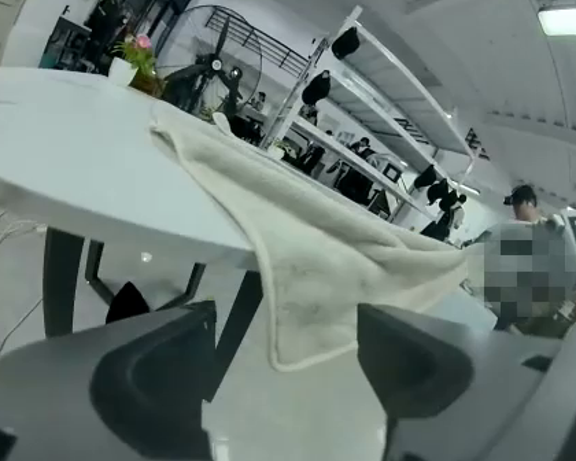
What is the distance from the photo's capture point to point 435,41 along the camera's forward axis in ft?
4.91

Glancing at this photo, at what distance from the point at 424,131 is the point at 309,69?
157.0 cm

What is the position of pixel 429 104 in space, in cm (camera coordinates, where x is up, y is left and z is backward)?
(110.4, -129.3, -144.7)

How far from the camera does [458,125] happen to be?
6.855ft

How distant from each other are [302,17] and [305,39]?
2.640 feet

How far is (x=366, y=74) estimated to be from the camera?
1.65 meters

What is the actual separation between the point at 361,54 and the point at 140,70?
175.8cm

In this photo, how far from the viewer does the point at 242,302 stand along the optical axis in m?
0.42

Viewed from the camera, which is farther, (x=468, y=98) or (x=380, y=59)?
(x=468, y=98)

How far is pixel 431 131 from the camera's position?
1.92 m

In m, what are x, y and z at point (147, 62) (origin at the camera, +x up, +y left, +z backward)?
(0.452, 0.392, -0.394)

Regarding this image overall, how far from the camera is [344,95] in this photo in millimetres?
1457

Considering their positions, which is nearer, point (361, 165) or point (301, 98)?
point (301, 98)

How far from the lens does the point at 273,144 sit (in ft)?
2.29

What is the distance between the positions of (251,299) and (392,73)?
1993 millimetres

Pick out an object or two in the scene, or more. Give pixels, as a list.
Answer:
- towel (317,261)

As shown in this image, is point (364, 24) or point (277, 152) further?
point (364, 24)

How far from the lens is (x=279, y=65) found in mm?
5690
